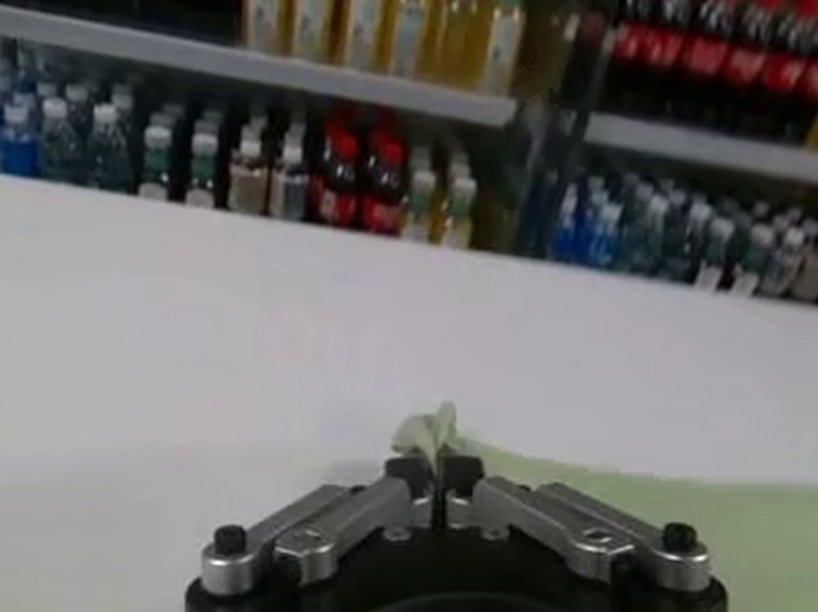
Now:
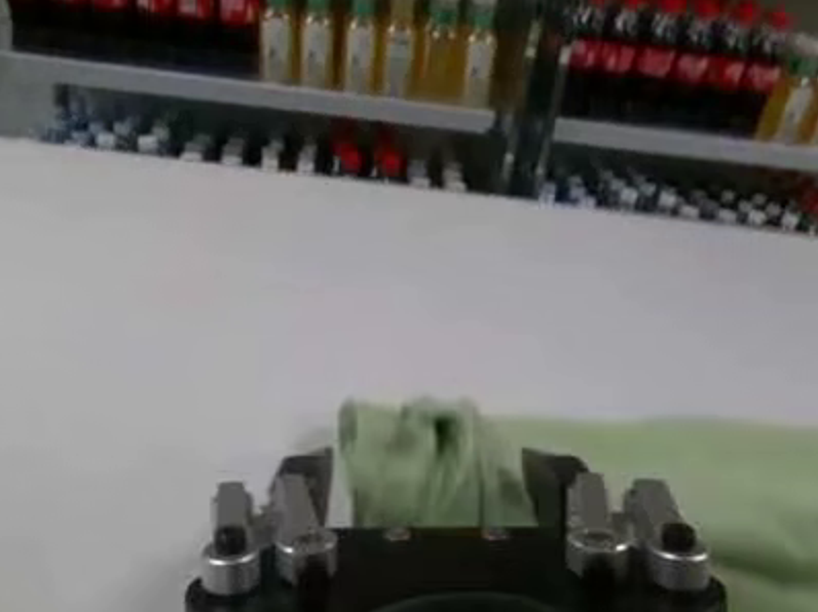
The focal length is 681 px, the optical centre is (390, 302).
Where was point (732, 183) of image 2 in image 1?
[765, 192]
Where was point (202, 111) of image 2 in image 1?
[173, 77]
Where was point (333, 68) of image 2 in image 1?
[331, 37]
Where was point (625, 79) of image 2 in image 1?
[670, 73]
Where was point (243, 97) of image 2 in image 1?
[222, 66]
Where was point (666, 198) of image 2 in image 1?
[698, 209]
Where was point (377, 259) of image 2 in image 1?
[426, 409]
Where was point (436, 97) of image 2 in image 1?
[450, 80]
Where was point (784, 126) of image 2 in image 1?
out of view
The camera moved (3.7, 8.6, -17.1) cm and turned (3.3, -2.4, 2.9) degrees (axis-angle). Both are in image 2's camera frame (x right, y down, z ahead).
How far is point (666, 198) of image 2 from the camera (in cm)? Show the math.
Same point in image 1: (698, 209)
Lens distortion: small
With the camera's turn undone = (698, 209) rotated by (-3.3, 2.4, -2.9) degrees = (727, 231)
Disparity in x = 727 − 666 = 61 px
Pixels from centre = 727 − 390 = 337 px
Depth = (focal length × move right − pixels from centre × move ahead) ÷ disparity = (681 × 3.7 − 337 × (-17.1)) ÷ 61 = (2519.7 − (-5762.7)) ÷ 61 = 8282.4 ÷ 61 = 135.8 cm
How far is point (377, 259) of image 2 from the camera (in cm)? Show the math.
Same point in image 1: (426, 409)
Lens distortion: small
With the camera's turn undone = (426, 409) rotated by (-3.3, 2.4, -2.9) degrees = (462, 447)
Disparity in y = 447 − 259 = 188 px
Pixels from centre = 447 − 302 = 145 px
Depth = (focal length × move down − pixels from centre × move ahead) ÷ disparity = (681 × 8.6 − 145 × (-17.1)) ÷ 188 = (5856.6 − (-2479.5)) ÷ 188 = 8336.1 ÷ 188 = 44.3 cm
